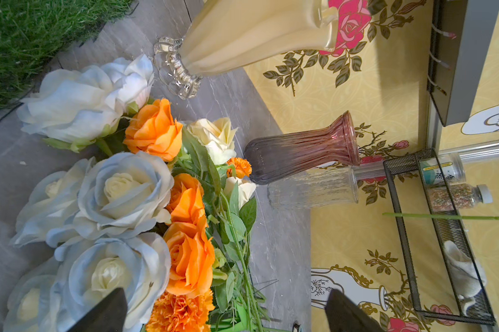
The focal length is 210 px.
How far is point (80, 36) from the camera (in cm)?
21.9
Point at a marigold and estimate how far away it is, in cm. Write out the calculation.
Pixel: (179, 331)
Edges: (146, 329), (209, 325)
Span in the image = √((209 - 146)² + (329 - 325)²) = 63 px
True span ≈ 6.4 cm
Depth = focal length · true span / span in the image = 210 · 6.4 / 63 = 21.3 cm
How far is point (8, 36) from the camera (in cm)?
17.0
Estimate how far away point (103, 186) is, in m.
0.17
